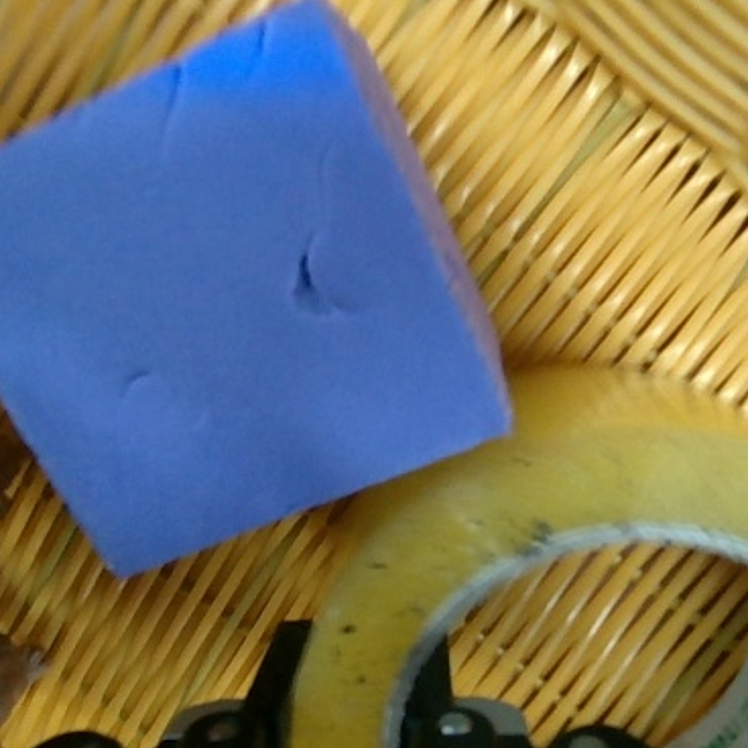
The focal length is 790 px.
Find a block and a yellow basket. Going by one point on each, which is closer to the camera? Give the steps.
Block: pixel (202, 281), depth ~ 9.4 cm
Yellow basket: pixel (736, 129), depth ~ 13.6 cm
Compare the depths: 9.4 < 13.6
Closer: block
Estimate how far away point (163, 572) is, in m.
0.17
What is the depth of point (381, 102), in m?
0.11
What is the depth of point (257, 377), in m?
0.10
